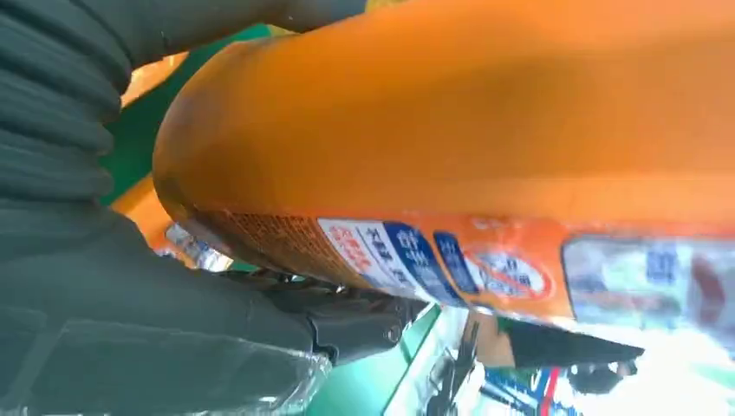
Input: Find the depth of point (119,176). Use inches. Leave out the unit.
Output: 10.0
